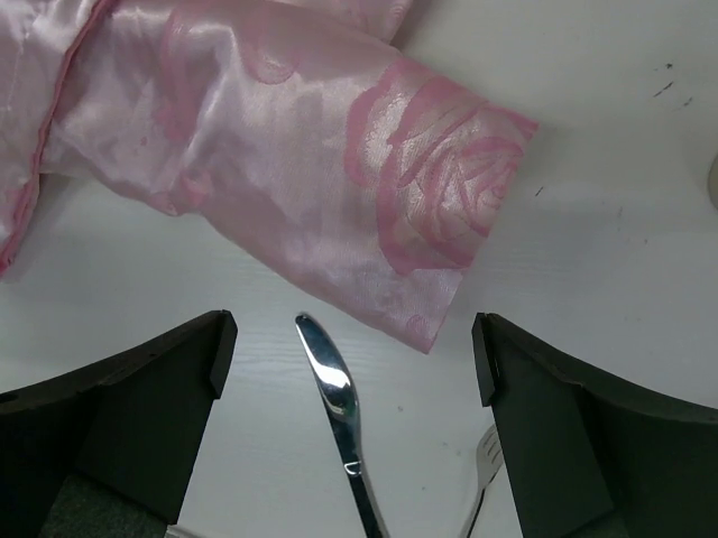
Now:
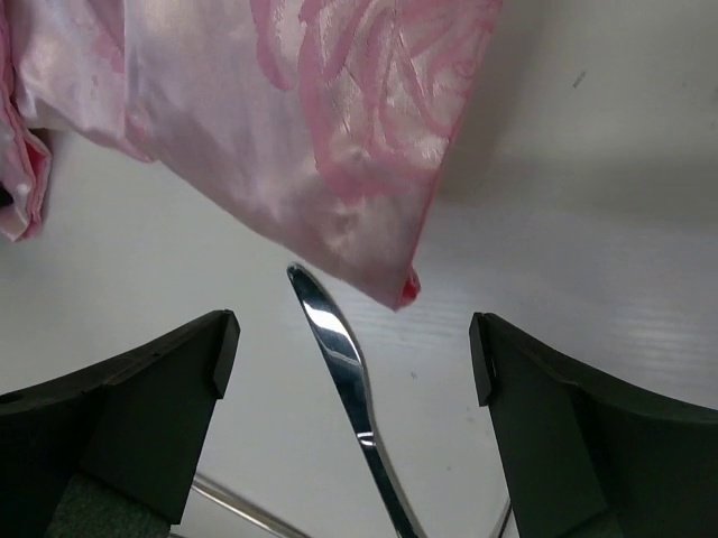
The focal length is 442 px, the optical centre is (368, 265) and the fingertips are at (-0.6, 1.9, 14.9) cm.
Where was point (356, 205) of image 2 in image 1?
[406, 276]
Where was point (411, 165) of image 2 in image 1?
[456, 251]
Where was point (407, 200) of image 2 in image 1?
[448, 274]
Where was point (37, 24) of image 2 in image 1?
[92, 86]
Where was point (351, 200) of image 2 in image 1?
[403, 273]
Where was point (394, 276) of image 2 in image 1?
[430, 328]
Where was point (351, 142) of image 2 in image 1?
[411, 231]
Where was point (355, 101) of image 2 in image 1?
[417, 202]
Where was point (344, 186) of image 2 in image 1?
[400, 262]
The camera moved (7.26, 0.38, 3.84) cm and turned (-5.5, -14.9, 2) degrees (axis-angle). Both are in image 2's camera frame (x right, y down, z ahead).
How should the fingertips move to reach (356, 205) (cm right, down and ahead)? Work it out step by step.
Same point in image 1: (406, 276)
Lens distortion: small
Without the rotation = (406, 276) rotated by (5.5, 14.9, -2) degrees = (527, 229)
Parallax in x = 527 - 356 = 171 px
Pixels from centre = 527 - 368 = 159 px
Depth = (focal length · move right - pixels from centre · move ahead) / parallax = (442 · 7.26 - 159 · 3.84) / 171 = (3208.92 - 610.56) / 171 = 2598.36 / 171 = 15.2 cm
Right of the camera = (x - centre x) · depth / focal length = (356 - 368) · 15.2 / 442 = -0.4 cm
Down from the camera = (y - centre y) · depth / focal length = (205 - 265) · 15.2 / 442 = -2.1 cm
From the fingertips = (right, down, depth) - fingertips = (-0.4, -2.1, 15.2) - (-0.6, 1.9, 14.9) = (0.2, -4.0, 0.3) cm
Between the fingers? no
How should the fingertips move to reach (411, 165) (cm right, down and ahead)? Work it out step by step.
Same point in image 1: (456, 251)
Lens distortion: small
Without the rotation = (456, 251) rotated by (5.5, 14.9, -2) degrees = (585, 199)
Parallax in x = 585 - 411 = 174 px
Pixels from centre = 585 - 368 = 217 px
Depth = (focal length · move right - pixels from centre · move ahead) / parallax = (442 · 7.26 - 217 · 3.84) / 174 = (3208.92 - 833.28) / 174 = 2375.64 / 174 = 13.7 cm
Right of the camera = (x - centre x) · depth / focal length = (411 - 368) · 13.7 / 442 = 1.3 cm
Down from the camera = (y - centre y) · depth / focal length = (165 - 265) · 13.7 / 442 = -3.1 cm
From the fingertips = (right, down, depth) - fingertips = (1.3, -3.1, 13.7) - (-0.6, 1.9, 14.9) = (1.9, -5.0, -1.2) cm
Between the fingers? no
